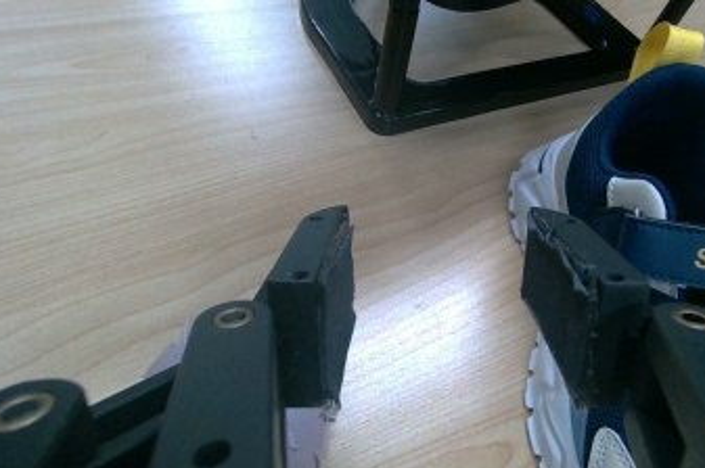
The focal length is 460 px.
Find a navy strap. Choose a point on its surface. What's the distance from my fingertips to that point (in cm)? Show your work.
Where the fingertips would meet: at (450, 258), depth ≈ 11.2 cm
Navy strap: at (689, 255), depth ≈ 15.3 cm
Forward = object depth - fingertip depth = 15.3 - 11.2 = 4.1 cm
Right of the fingertips ≈ 8.5 cm
Down from the fingertips ≈ 0.0 cm
Total distance = sqrt(forward^2 + right^2 + down^2) = sqrt(4.1^2 + 8.5^2 + 0.0^2) = 9.4 cm
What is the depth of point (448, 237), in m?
0.251
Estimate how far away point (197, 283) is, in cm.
20.9
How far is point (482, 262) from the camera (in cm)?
24.5
